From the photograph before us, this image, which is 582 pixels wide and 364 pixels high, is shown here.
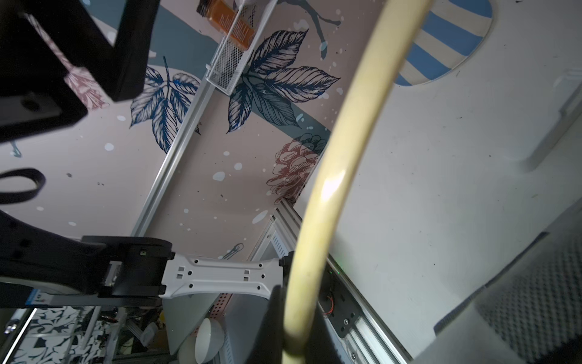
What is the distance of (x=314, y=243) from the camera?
0.192 ft

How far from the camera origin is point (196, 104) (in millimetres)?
477

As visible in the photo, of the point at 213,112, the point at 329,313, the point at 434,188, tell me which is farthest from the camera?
the point at 213,112

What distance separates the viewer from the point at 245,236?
734 millimetres

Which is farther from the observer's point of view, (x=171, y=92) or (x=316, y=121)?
(x=316, y=121)

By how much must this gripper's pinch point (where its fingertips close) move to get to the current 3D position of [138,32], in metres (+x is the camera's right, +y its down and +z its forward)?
(-0.075, -0.117, 0.003)

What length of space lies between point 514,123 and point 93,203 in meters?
0.855

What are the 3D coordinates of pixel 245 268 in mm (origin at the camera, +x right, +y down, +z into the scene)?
(-84, 148, 366)

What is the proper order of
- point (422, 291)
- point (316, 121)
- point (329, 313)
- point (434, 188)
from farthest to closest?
1. point (316, 121)
2. point (329, 313)
3. point (434, 188)
4. point (422, 291)

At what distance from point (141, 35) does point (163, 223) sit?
0.601 m

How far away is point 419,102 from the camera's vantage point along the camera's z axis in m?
0.451

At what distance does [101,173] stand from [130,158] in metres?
0.068

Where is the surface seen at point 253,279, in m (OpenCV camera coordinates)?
(-0.069, 0.165, 0.363)

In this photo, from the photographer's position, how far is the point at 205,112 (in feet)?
1.710

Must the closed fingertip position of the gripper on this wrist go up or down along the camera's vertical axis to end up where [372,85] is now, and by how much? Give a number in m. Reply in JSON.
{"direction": "up", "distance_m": 0.071}

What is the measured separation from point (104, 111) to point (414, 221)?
667 mm

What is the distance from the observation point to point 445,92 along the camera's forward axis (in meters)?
0.416

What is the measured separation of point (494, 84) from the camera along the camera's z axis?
356 mm

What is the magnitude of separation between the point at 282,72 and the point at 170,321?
35.90 inches

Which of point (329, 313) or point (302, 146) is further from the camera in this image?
point (302, 146)

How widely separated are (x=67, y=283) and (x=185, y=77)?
0.408 meters

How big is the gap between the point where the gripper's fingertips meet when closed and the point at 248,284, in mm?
298

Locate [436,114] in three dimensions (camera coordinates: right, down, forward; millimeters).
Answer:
(296, -125, 416)

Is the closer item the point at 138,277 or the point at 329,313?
the point at 138,277

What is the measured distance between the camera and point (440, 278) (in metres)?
0.327

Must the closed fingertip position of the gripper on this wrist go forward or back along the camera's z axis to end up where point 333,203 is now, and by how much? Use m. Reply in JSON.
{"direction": "back", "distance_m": 0.041}

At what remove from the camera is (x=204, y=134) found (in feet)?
1.776
